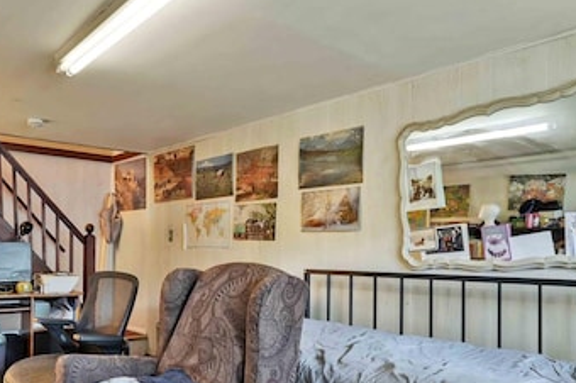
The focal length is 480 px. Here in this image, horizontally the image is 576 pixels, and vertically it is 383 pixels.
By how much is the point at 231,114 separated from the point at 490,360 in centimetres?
245

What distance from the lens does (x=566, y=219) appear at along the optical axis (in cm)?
253

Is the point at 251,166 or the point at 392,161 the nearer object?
the point at 392,161

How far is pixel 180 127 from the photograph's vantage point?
417 centimetres

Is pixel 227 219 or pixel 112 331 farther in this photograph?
pixel 227 219

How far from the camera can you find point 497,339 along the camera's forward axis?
106 inches

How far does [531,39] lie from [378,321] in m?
1.69

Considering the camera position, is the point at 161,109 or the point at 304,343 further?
the point at 161,109

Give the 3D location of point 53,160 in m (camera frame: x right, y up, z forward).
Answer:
(-2.73, 0.38, 5.24)

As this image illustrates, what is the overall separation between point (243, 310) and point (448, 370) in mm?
887

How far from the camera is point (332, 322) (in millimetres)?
3162

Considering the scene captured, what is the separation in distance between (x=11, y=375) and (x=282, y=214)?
7.23 ft

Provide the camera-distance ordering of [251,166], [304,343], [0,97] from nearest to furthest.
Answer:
[304,343] → [0,97] → [251,166]

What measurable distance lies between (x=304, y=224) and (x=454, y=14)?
5.51ft

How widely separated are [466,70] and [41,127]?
10.6 ft

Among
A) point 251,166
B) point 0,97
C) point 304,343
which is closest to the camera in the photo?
point 304,343

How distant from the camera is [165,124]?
13.2ft

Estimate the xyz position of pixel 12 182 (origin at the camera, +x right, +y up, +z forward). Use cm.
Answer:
(-299, 12, 479)

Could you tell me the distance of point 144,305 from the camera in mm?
4954

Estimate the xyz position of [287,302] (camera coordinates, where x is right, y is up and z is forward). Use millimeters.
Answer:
(-13, -487, 2093)

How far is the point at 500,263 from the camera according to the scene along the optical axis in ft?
8.83

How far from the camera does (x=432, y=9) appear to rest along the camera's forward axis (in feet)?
7.63

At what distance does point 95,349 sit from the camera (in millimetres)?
3014
